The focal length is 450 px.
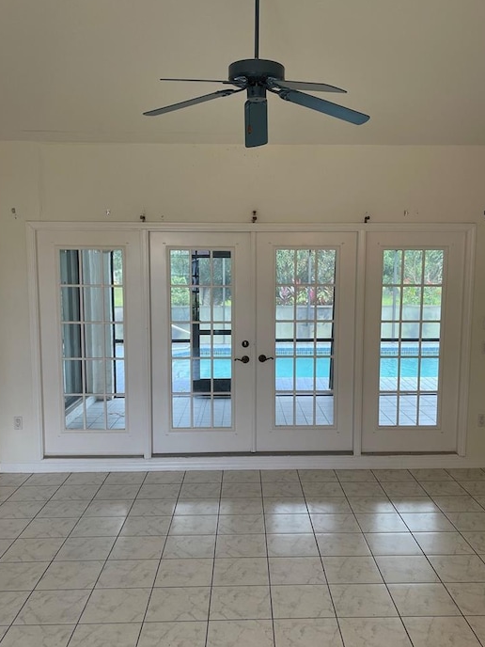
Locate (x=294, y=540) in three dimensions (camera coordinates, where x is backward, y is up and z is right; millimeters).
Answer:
(-2834, -1385, 335)

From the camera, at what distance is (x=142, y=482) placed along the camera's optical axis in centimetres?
373

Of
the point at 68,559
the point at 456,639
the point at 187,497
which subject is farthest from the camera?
the point at 187,497

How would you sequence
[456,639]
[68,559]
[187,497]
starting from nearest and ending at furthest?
[456,639], [68,559], [187,497]

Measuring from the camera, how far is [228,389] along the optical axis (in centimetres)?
396

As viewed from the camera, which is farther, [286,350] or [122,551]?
[286,350]

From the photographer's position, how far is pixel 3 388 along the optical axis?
3.91 meters

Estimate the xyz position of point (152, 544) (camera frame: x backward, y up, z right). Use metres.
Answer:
(-2.82, -1.39, -0.56)

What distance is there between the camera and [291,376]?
395 cm

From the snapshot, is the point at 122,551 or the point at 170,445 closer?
the point at 122,551

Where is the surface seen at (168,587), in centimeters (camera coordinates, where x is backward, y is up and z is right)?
(-242, -142, -40)

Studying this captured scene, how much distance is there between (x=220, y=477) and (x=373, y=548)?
1.47 m

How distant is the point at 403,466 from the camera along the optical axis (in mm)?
3919

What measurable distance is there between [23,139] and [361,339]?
126 inches

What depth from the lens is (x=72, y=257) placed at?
3.88 m

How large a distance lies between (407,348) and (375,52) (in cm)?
228

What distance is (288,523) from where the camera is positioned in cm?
304

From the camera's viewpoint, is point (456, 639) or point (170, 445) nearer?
point (456, 639)

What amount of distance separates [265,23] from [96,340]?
2.68 m

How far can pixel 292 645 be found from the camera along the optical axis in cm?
200

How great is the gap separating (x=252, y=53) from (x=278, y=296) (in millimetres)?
1811

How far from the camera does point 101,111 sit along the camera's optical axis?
3.36m

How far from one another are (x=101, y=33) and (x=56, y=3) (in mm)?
260
